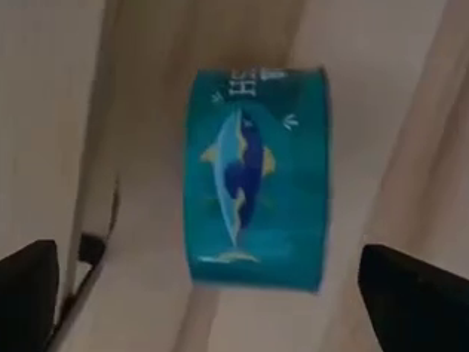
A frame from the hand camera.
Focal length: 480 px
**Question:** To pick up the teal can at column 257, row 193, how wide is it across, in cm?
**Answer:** 3 centimetres wide.

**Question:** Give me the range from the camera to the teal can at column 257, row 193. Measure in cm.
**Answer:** That's 11 centimetres.

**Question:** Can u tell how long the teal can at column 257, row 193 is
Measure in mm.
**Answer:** Around 54 millimetres long.

